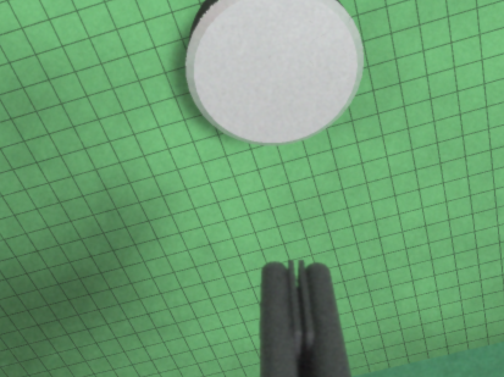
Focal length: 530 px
### Which ways, and how much each, should the gripper shift so its fingertips land on the can @ [272, 56]?
0 in to the left, 1 in up, 6 in forward

### In image terms, is the surface at [20, 167] left of the end effector?
A) No
B) Yes
B

### What's the planar correction from the current tool axis to the surface at [485, 310]?
A) 6 in to the left, 7 in down
B) 6 in to the left, 7 in up
C) 6 in to the right, 7 in down
D) 6 in to the right, 7 in up
C

### Find: distance between gripper tips and the surface at [377, 139].
A) 8 in
B) 16 in
A

### how far till the fingertips are even with the surface at [485, 310]
A) 8 in
B) 17 in
A

### What's the remaining forward stroke to the surface at [20, 167]?
A) 7 in
B) 15 in
C) 10 in
A

